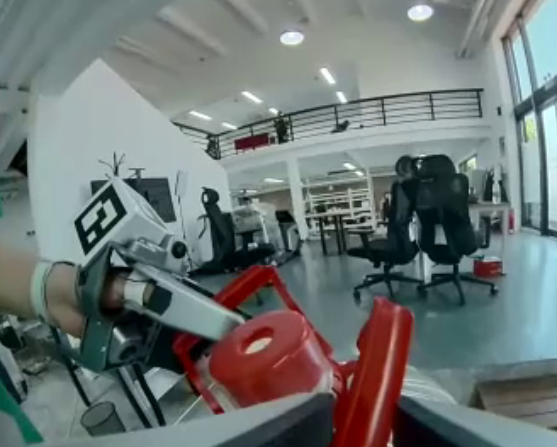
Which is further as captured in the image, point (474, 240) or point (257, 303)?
point (257, 303)

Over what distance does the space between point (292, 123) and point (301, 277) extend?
5.513 meters

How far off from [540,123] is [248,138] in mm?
7307

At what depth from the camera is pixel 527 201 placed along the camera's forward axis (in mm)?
3670

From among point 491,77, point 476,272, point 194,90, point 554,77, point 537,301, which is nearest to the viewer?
point 537,301

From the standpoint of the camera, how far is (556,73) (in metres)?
2.340

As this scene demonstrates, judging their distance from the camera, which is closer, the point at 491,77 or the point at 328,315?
the point at 328,315

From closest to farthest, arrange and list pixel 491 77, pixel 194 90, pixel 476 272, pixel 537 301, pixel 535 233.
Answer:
pixel 537 301 → pixel 476 272 → pixel 535 233 → pixel 491 77 → pixel 194 90

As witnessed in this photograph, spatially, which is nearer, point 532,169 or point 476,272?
point 476,272

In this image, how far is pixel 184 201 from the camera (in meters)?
4.667

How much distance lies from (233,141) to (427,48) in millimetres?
6034

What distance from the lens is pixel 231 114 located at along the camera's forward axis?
27.387ft

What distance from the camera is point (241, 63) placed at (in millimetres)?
7064

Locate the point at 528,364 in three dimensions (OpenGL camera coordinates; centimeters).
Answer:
(116.8, -65.8, -70.9)

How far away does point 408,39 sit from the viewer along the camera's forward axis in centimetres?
561.8

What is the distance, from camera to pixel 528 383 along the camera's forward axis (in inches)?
26.32

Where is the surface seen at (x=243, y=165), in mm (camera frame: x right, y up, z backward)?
(-1029, 1668, -7759)

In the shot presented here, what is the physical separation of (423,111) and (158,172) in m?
6.044

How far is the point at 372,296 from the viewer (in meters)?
2.089

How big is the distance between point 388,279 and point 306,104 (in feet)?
22.007

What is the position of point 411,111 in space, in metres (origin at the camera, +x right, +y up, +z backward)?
(3.204, 3.038, -5.857)

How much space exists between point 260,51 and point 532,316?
8.096 meters

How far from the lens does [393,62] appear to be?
5.929 metres
